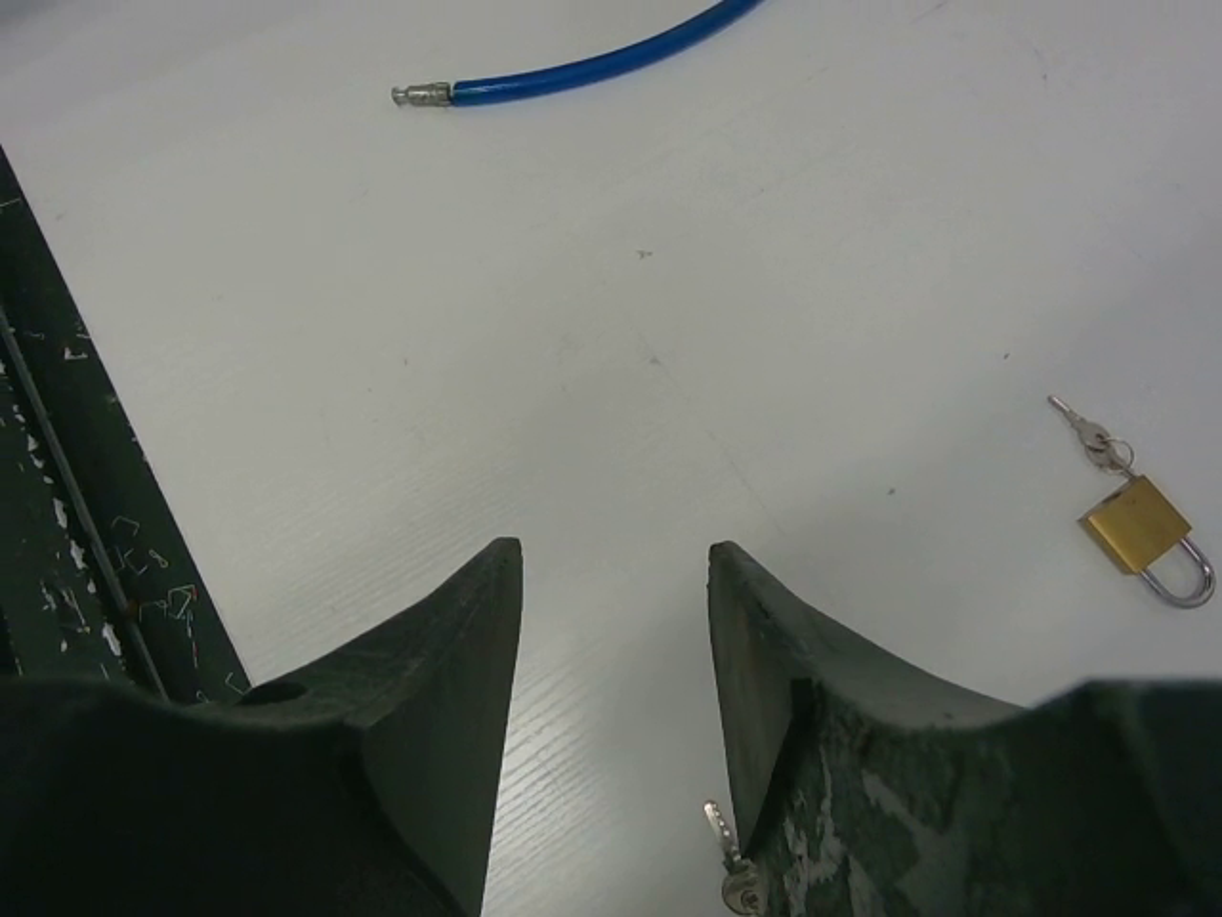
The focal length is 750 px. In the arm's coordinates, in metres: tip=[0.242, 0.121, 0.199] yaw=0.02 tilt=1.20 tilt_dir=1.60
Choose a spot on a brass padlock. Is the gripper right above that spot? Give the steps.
Brass padlock: pixel (1135, 524)
Going straight down, the gripper lands at: (627, 648)
Error right in the picture: about 0.229 m
Error up in the picture: about 0.052 m
Picture right, in the arm's axes = (cos(yaw), sin(yaw)) = (cos(0.02), sin(0.02)) = (1.000, 0.020)
Picture up, in the arm's axes = (-sin(yaw), cos(yaw)) = (-0.020, 1.000)
Move = error right * picture right + error up * picture up = 0.229 * (1.000, 0.020) + 0.052 * (-0.020, 1.000) = (0.228, 0.057) m
New position = tip + move = (0.242, 0.121) + (0.228, 0.057) = (0.470, 0.178) m
Length of the move = sqrt(0.228^2 + 0.057^2) = 0.235 m
Lined up (within 0.02 m)? 0.235 >= 0.02, so no
